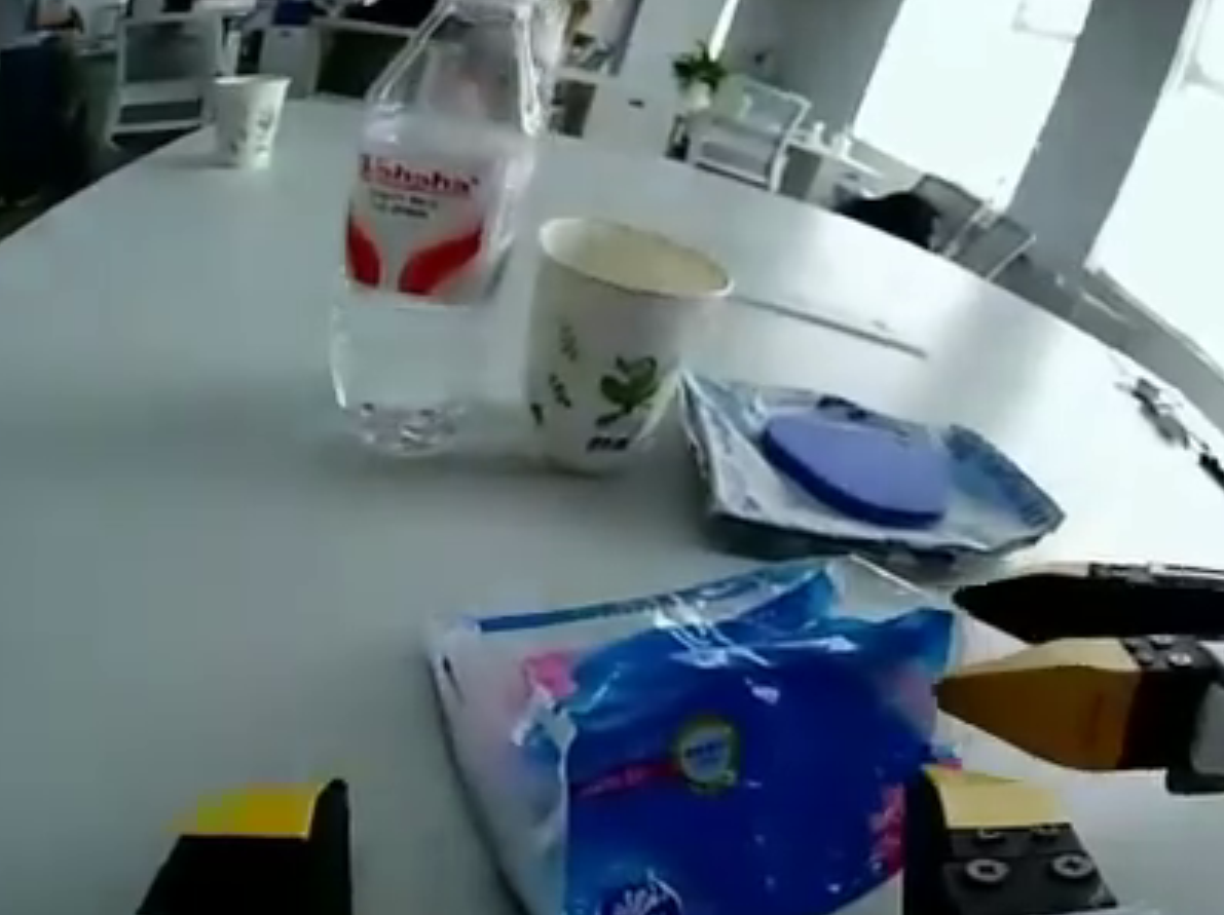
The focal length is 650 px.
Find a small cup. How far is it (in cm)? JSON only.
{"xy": [627, 300], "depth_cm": 19.2}
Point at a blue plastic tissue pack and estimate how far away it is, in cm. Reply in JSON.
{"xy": [682, 762], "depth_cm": 13.8}
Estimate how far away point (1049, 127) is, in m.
2.15
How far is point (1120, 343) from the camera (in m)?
1.81
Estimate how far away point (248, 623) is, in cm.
15.7
